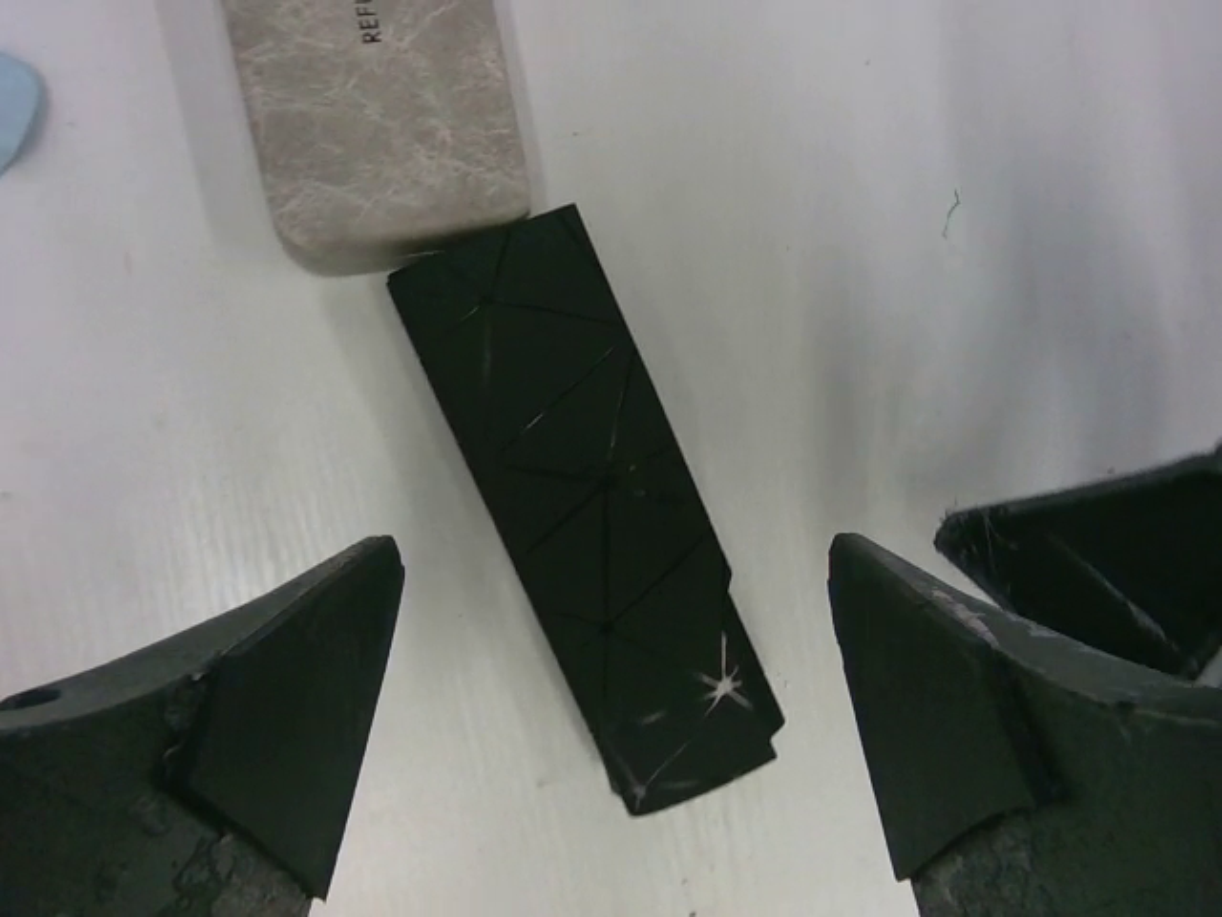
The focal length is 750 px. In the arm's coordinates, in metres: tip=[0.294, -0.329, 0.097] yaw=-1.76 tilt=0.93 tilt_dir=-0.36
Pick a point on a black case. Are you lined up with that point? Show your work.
Black case: pixel (575, 518)
Spot straight below the gripper: (572, 535)
Error right in the image ~ 0.001 m
Error up in the image ~ 0.004 m
Image right, in the arm's axes = (cos(yaw), sin(yaw)) = (cos(-1.76), sin(-1.76)) = (-0.188, -0.982)
Image up, in the arm's axes = (-sin(yaw), cos(yaw)) = (0.982, -0.188)
Move = error right * image right + error up * image up = 0.001 * (-0.188, -0.982) + 0.004 * (0.982, -0.188) = (0.004, -0.002) m
Target = tip + move = (0.294, -0.329) + (0.004, -0.002) = (0.298, -0.331) m
Length of the move = sqrt(0.004**2 + (-0.002)**2) = 0.004 m
Lined up (within 0.02 m)? 0.004 < 0.02, so yes
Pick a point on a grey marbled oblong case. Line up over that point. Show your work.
Grey marbled oblong case: pixel (384, 136)
Spot straight below the gripper: (572, 535)
Error right in the image ~ -0.048 m
Error up in the image ~ 0.101 m
Image right, in the arm's axes = (cos(yaw), sin(yaw)) = (cos(-1.76), sin(-1.76)) = (-0.188, -0.982)
Image up, in the arm's axes = (-sin(yaw), cos(yaw)) = (0.982, -0.188)
Move = error right * image right + error up * image up = -0.048 * (-0.188, -0.982) + 0.101 * (0.982, -0.188) = (0.108, 0.028) m
Target = tip + move = (0.294, -0.329) + (0.108, 0.028) = (0.402, -0.301) m
Length of the move = sqrt(0.108**2 + 0.028**2) = 0.112 m
Already lined up (within 0.02 m)? 0.112 >= 0.02, so no
